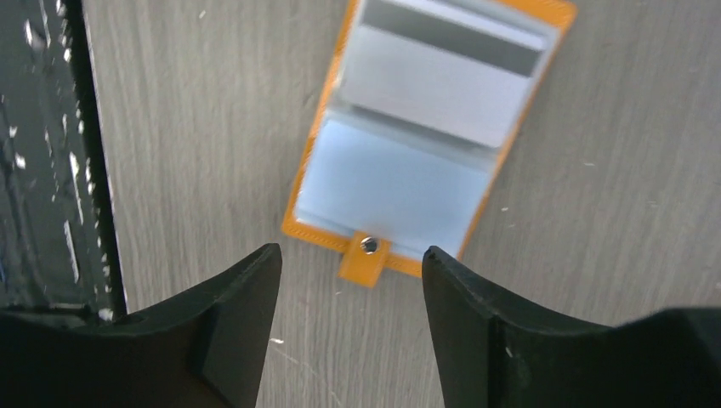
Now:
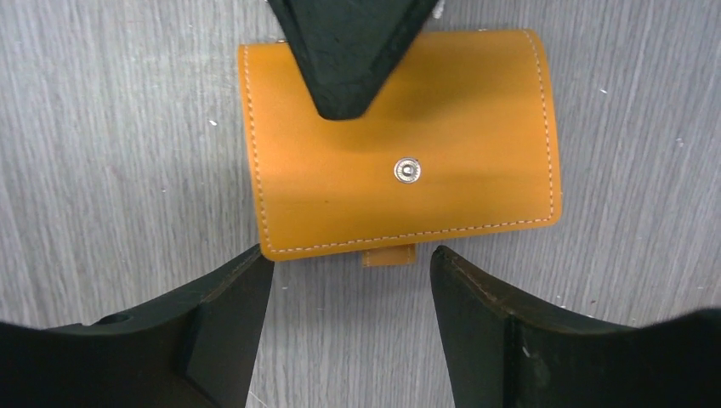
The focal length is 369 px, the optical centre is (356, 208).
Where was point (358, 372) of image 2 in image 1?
[387, 358]
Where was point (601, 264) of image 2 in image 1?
[585, 293]
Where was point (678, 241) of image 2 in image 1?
[652, 280]
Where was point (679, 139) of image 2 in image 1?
[653, 201]
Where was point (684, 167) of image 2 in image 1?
[657, 222]
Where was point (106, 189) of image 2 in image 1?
[223, 217]
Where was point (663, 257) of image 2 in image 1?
[639, 291]
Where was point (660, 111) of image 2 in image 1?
[636, 180]
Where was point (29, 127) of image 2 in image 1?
[179, 176]
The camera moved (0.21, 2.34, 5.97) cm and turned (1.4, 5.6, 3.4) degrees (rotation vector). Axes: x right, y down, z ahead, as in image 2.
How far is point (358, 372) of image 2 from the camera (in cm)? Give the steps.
In image 1: (387, 358)
Lens distortion: small
Without the rotation = (387, 358) rotated by (-1.4, -5.6, -3.4) degrees = (360, 367)
Parallax in y = 367 - 372 = -5 px, too small to triangulate
Estimated depth ≈ 18.4 cm
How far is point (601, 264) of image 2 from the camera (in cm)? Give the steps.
In image 1: (585, 293)
Lens distortion: small
Without the rotation = (585, 293) rotated by (-1.4, -5.6, -3.4) degrees = (543, 286)
Parallax in x = 543 - 601 = -58 px
Pixels from centre = 543 - 356 = 187 px
Depth = (focal length × move right - pixels from centre × move ahead) / parallax = (369 × 0.21 - 187 × 5.97) / (-58) = (77.49 - 1116.39) / (-58) = -1038.9 / (-58) = 17.9 cm
